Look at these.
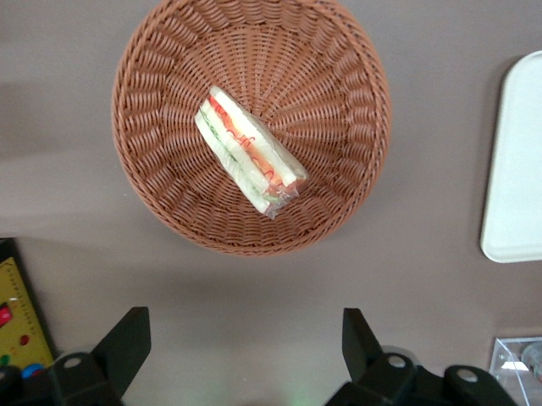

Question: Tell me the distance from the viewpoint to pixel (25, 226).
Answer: Around 44.6 cm.

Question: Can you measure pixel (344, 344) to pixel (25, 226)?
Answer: Around 47.9 cm.

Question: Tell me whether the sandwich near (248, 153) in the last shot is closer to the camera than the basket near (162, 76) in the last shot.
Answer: Yes.

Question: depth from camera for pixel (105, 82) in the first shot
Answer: Around 37.9 cm.

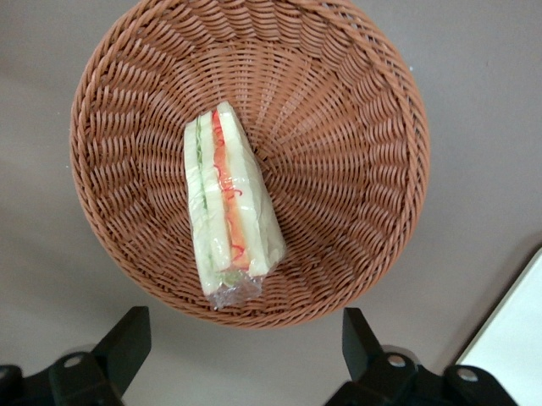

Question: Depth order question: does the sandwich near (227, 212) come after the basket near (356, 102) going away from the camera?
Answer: No.

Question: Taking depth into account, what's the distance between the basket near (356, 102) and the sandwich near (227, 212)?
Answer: Around 14.9 cm.

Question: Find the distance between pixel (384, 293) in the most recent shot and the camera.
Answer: Around 35.0 cm.

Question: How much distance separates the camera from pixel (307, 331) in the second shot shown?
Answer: Around 37.4 cm.

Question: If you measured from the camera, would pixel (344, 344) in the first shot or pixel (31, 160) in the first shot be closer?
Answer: Pixel (344, 344) in the first shot.

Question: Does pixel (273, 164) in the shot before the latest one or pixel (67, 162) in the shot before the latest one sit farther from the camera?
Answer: Pixel (67, 162) in the shot before the latest one.

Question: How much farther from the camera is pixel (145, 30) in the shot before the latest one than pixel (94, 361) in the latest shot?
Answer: 20.1 cm.

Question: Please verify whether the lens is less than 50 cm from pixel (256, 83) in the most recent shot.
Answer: Yes.

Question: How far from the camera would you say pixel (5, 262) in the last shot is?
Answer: Around 37.8 cm.

